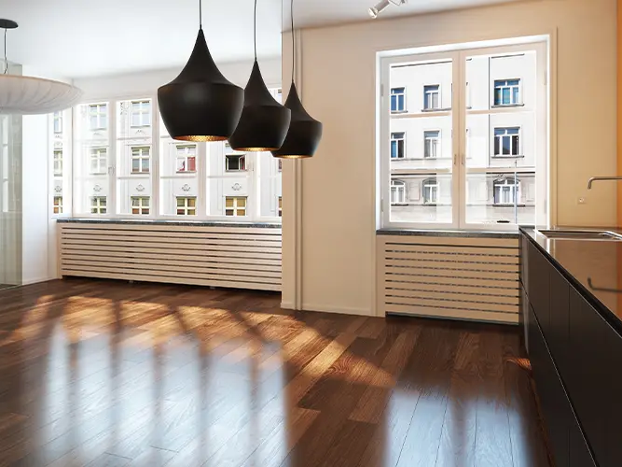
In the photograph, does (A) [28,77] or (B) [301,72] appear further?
(B) [301,72]

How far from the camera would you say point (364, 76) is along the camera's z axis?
536cm

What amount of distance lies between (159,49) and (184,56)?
0.35 m

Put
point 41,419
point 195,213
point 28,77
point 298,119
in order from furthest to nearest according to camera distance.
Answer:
point 195,213, point 28,77, point 298,119, point 41,419

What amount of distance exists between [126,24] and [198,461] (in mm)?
4305

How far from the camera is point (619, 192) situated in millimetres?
4686

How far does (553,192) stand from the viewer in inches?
194

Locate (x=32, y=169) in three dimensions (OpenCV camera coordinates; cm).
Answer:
(-346, -80, 688)

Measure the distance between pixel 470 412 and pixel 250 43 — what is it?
4.29 m

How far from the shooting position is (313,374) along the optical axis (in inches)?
136

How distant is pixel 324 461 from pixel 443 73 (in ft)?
13.1

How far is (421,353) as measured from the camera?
4.05 m

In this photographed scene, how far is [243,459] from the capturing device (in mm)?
2270

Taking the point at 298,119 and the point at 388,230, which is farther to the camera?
the point at 388,230

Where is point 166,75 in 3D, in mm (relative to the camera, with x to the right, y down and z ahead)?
(-1789, -1956, 7059)

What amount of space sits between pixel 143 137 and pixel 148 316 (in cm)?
300

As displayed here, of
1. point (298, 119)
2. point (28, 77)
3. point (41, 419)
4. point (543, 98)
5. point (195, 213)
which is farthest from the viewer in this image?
point (195, 213)

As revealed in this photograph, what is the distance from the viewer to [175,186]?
724 cm

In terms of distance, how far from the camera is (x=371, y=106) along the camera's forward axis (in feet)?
17.5

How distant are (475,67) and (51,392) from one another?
4273mm

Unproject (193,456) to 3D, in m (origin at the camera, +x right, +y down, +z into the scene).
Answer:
(-0.47, 0.88, 2.27)

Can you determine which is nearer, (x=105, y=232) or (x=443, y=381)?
(x=443, y=381)

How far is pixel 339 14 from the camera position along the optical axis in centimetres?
512
